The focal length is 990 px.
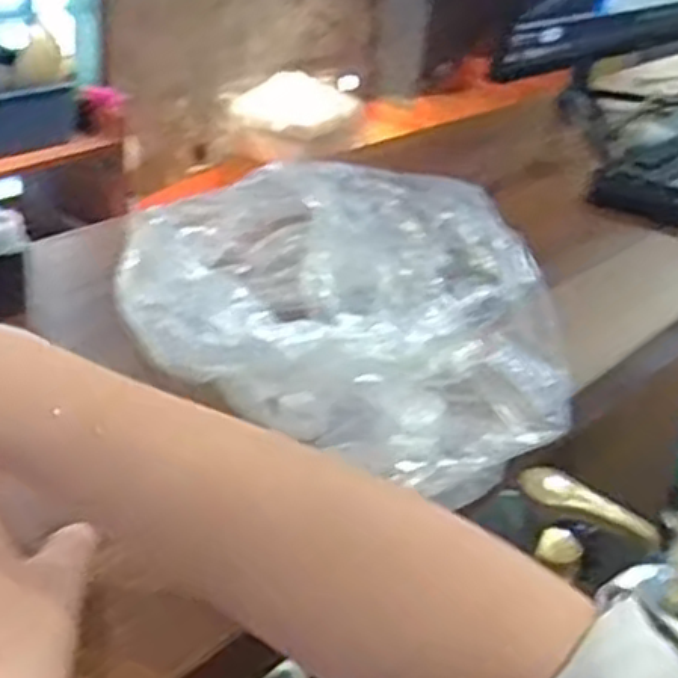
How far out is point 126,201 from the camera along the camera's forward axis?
222.0 cm

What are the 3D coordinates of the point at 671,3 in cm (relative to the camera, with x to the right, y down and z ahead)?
(32.7, -33.2, 98.7)

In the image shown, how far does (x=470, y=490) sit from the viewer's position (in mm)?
481

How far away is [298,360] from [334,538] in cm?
16.5

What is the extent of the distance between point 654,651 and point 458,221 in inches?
11.52

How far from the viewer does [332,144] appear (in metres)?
2.66

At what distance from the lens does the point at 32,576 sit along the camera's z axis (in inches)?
13.10

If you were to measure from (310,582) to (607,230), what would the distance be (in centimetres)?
64.4

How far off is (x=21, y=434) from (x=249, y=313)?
18.5cm

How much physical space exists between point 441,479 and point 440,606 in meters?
0.14

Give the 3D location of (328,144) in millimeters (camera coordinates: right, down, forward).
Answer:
(-31, -525, 2640)

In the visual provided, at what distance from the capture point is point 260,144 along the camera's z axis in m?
2.91

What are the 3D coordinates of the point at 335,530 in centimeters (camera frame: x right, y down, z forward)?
(-0.1, 5.8, 30.6)

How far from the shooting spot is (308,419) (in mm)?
510

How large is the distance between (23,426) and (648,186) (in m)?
0.66

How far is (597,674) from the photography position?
0.29 m

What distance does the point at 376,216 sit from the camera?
0.57m

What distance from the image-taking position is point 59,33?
2.38 metres
